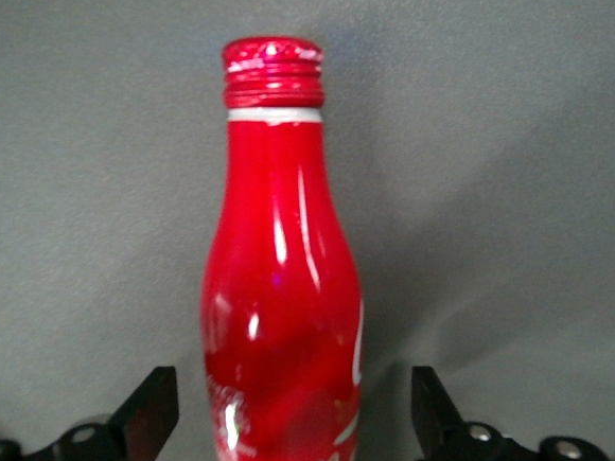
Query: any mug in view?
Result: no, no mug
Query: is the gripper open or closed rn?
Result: The gripper is open, with its two black fingers spread apart.
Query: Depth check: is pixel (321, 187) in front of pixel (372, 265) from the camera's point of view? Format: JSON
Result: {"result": true}
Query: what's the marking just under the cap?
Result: a white band
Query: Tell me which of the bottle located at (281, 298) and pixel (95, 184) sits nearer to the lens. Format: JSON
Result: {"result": "bottle located at (281, 298)"}
